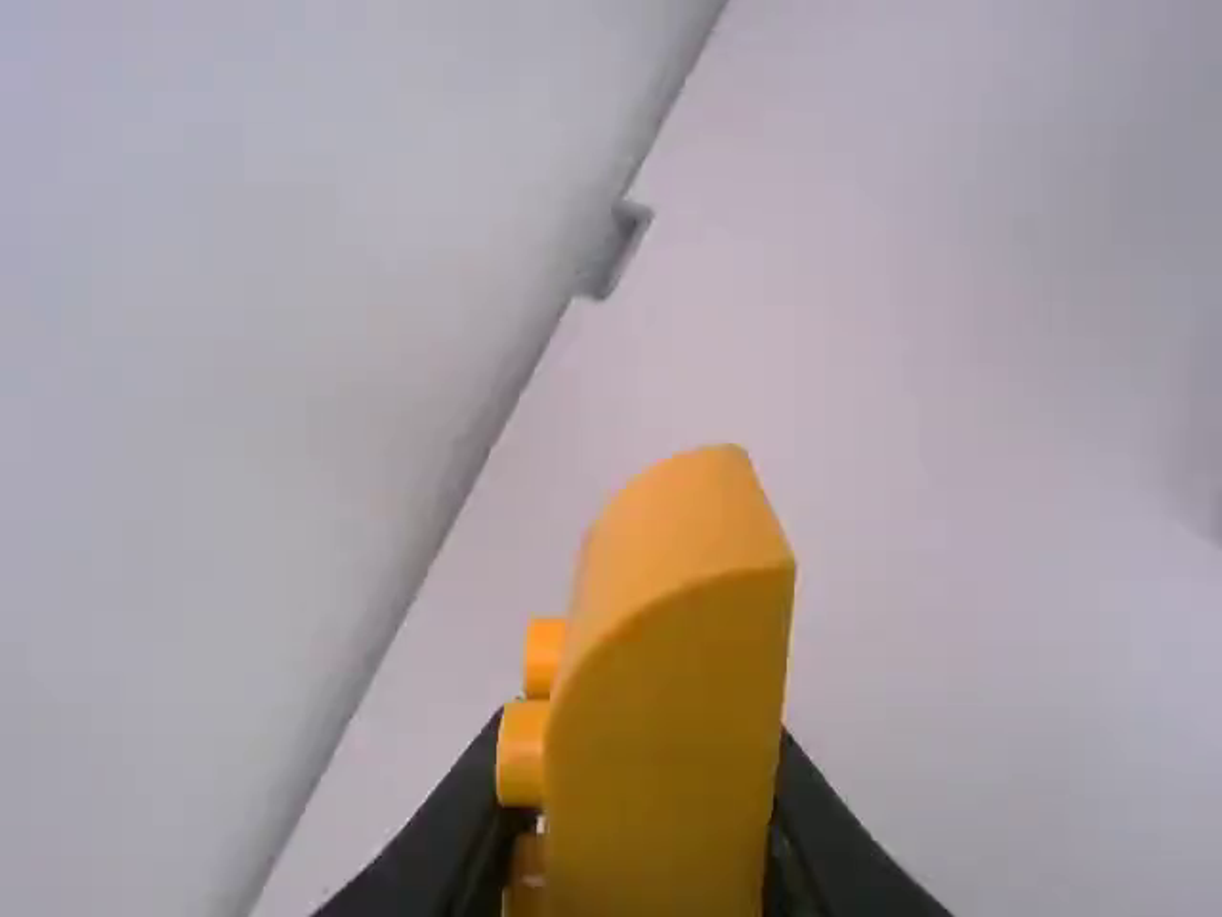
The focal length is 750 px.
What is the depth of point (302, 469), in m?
0.42
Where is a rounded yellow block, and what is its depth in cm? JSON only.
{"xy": [524, 721], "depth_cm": 8.1}
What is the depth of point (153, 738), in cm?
42.3
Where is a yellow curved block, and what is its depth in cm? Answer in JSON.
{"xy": [669, 692], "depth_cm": 5.7}
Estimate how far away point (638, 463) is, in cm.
41.2
